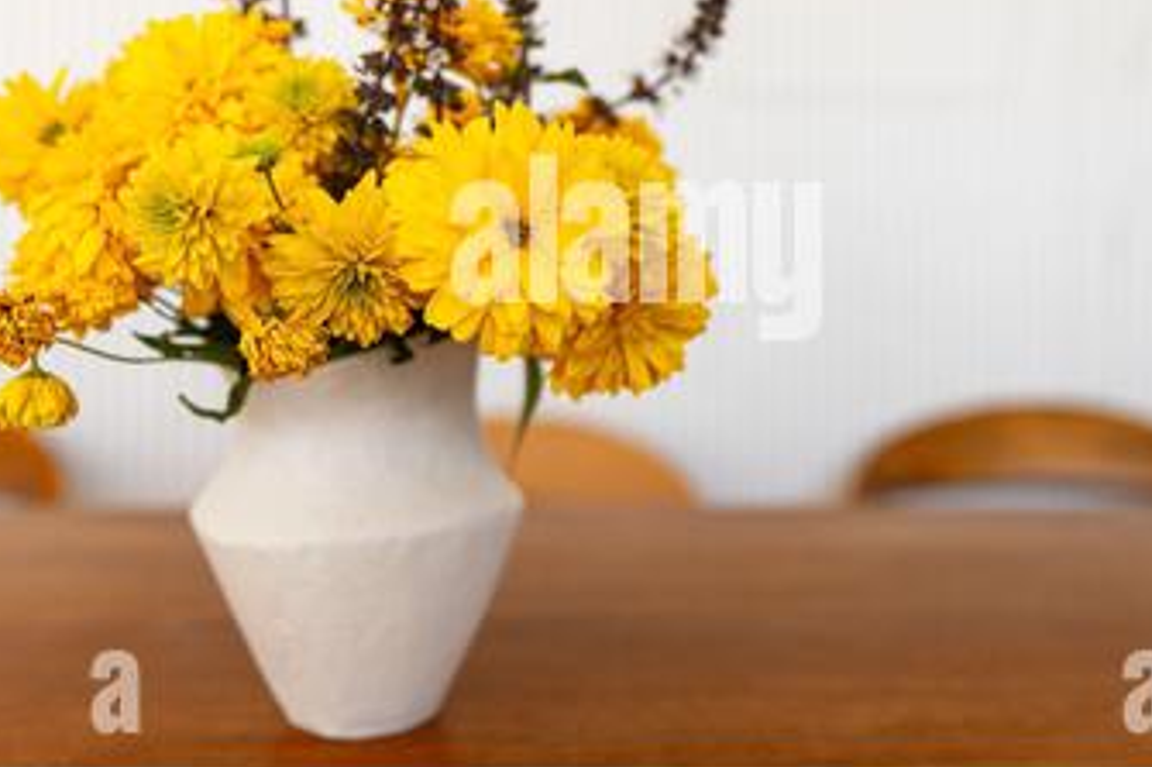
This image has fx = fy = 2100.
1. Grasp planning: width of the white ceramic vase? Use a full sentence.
The breadth of the white ceramic vase is about 14.4 cm.
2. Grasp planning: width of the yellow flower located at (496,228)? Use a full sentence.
The breadth of the yellow flower located at (496,228) is about 9.3 cm.
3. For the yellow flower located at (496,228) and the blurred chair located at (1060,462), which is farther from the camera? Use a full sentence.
Seen from the camera, of the yellow flower located at (496,228) and the blurred chair located at (1060,462) the further one is the blurred chair.
